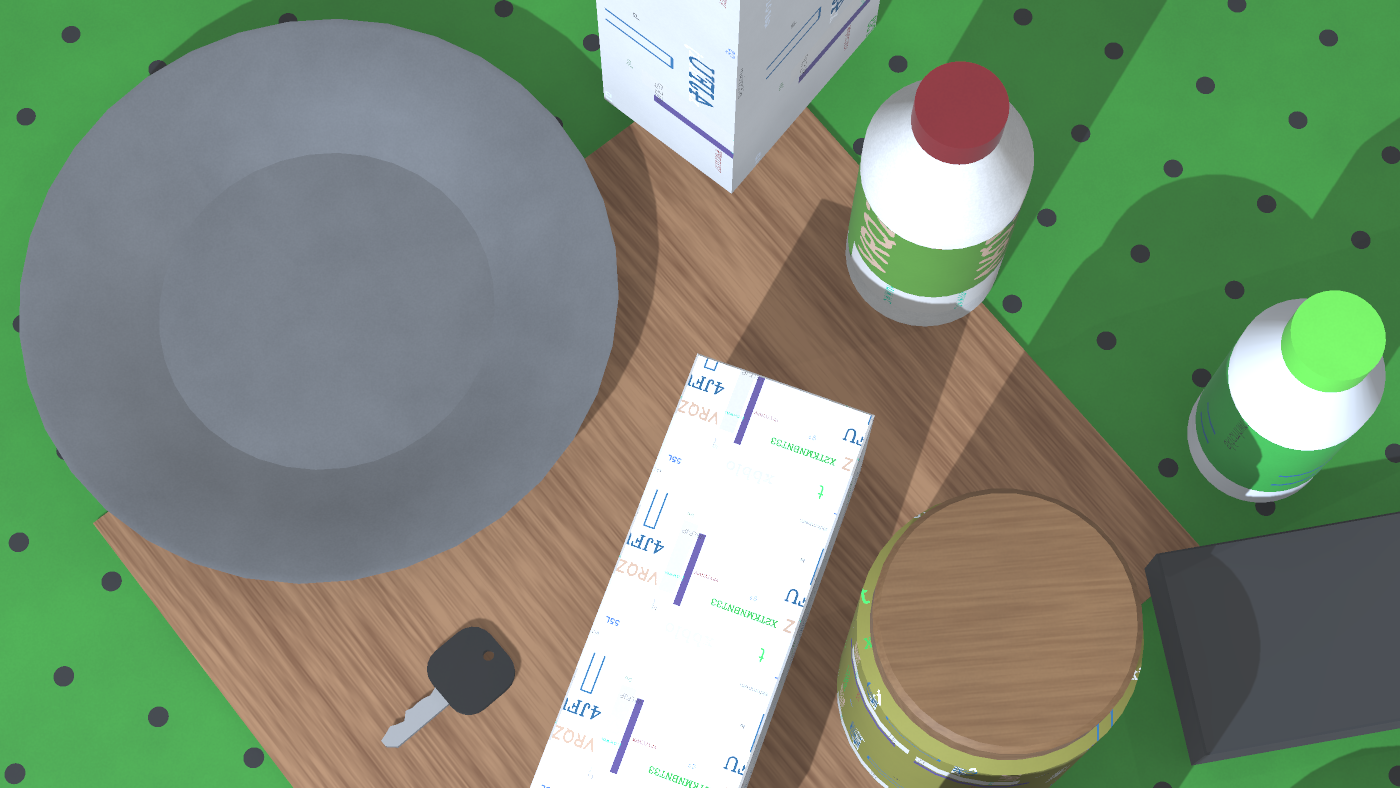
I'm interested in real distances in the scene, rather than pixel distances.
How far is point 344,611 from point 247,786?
0.07m

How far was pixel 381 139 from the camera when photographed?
2.901 feet

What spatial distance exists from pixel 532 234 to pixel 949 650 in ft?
0.82

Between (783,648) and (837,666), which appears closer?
(783,648)

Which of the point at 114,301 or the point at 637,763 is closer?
the point at 637,763

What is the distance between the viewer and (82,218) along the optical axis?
86.3 cm

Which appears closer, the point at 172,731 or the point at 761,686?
the point at 761,686

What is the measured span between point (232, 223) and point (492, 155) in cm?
9.9

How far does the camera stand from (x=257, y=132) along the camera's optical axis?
34.76 inches

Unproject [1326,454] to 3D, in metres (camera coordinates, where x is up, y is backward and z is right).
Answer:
(-0.020, -0.799, 0.210)

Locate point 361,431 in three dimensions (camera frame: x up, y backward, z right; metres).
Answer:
(-0.013, -0.854, -0.121)

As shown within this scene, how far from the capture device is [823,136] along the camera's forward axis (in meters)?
0.89

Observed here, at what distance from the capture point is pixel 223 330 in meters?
0.86

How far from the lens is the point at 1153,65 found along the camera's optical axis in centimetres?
90.4

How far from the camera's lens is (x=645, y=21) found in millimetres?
802

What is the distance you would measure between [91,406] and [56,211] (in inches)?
2.91

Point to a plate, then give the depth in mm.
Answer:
(318, 301), 868 mm

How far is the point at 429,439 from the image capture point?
85.2 centimetres

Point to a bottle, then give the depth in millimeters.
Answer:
(938, 195), 772 millimeters
